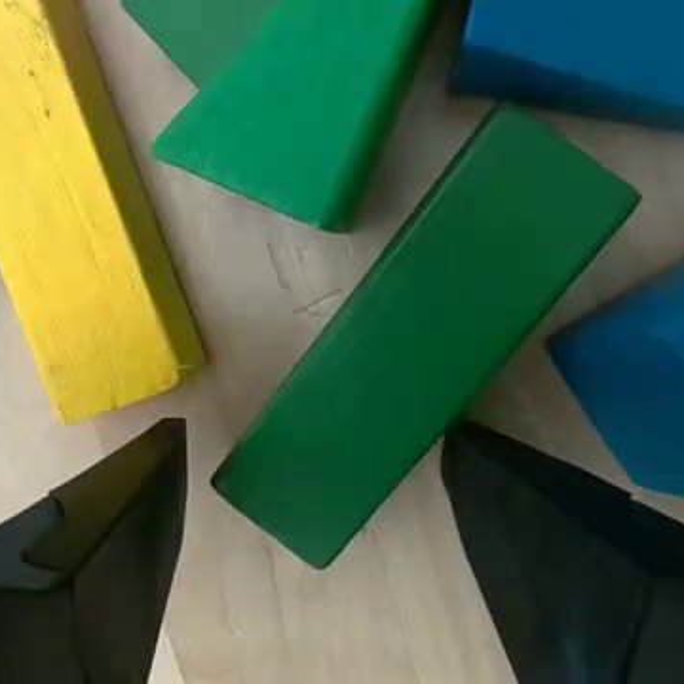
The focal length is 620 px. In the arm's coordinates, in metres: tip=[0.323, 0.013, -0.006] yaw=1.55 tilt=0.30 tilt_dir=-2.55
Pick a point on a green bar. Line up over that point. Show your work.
Green bar: pixel (424, 335)
Where the gripper would land: (323, 454)
Error right in the image ≈ 0.016 m
Error up in the image ≈ 0.023 m
Image right, in the arm's axes = (cos(yaw), sin(yaw)) = (cos(1.55), sin(1.55)) = (0.021, 1.000)
Image up, in the arm's axes = (-sin(yaw), cos(yaw)) = (-1.000, 0.021)
Move = error right × image right + error up × image up = 0.016 × (0.021, 1.000) + 0.023 × (-1.000, 0.021) = (-0.023, 0.016) m
Goal = tip + move = (0.323, 0.013) + (-0.023, 0.016) = (0.300, 0.029) m
Length of the move = √((-0.023)² + 0.016²) = 0.028 m
Lined up before moving (within 0.02 m)? 0.028 ≥ 0.02, so no
